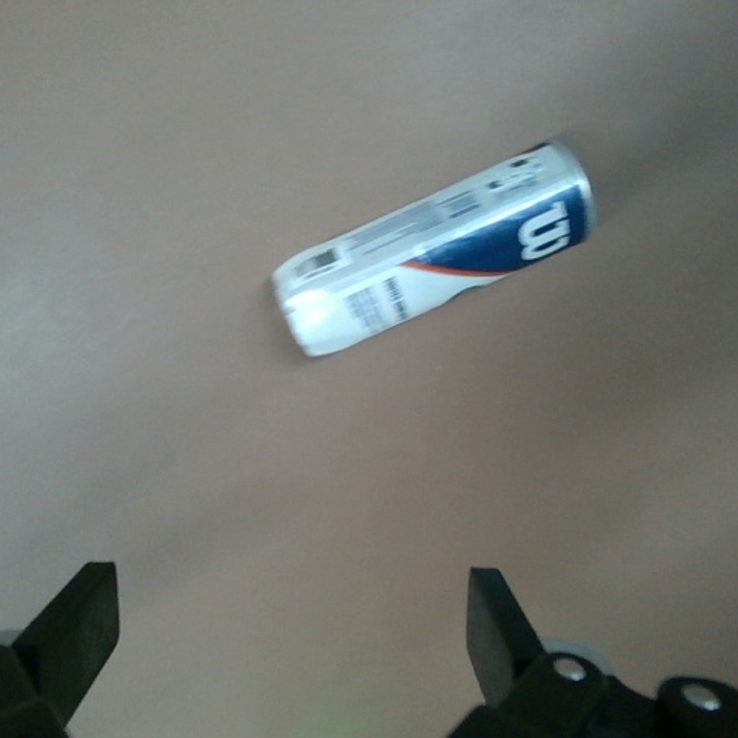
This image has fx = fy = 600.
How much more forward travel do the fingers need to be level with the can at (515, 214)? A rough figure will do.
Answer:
about 23 centimetres
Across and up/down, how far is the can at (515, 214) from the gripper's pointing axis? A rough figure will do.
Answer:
right 13 centimetres, up 15 centimetres
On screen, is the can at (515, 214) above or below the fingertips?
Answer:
above
